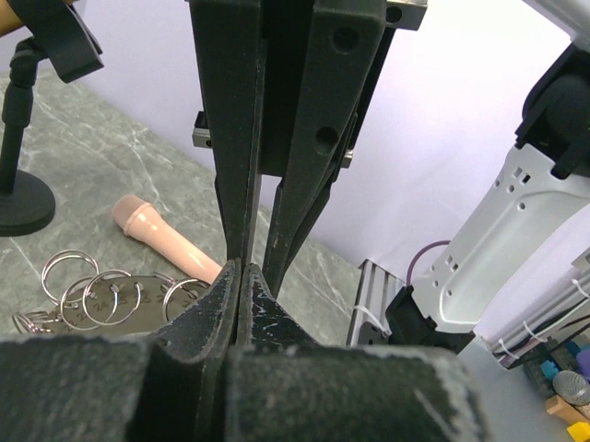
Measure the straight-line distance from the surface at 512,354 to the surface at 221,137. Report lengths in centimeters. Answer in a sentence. The estimated distance from the surface at 221,137 to the surface at 512,354 is 78.6 centimeters.
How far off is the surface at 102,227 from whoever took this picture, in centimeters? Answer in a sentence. The distance between the lens and the surface at 102,227 is 48.3 centimeters.
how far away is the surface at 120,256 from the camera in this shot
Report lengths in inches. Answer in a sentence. The surface at 120,256 appears at a camera distance of 18.2 inches.
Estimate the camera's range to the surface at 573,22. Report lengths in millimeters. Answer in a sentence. The surface at 573,22 sits 266 millimeters from the camera.
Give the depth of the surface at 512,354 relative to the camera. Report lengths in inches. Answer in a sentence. Relative to the camera, the surface at 512,354 sits at a depth of 29.4 inches.
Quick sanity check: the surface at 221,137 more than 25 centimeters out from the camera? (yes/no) No.
